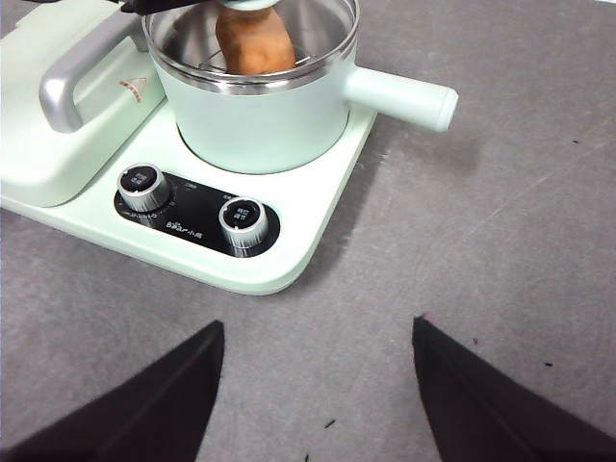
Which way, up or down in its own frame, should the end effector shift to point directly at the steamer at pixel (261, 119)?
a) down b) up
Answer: b)
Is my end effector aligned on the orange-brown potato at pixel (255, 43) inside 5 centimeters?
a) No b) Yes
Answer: a)
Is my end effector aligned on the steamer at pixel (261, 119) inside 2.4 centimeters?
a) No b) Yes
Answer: a)
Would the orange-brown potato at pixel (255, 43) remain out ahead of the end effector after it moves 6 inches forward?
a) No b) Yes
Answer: b)
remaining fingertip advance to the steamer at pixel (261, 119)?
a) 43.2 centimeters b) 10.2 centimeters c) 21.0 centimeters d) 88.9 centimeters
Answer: c)
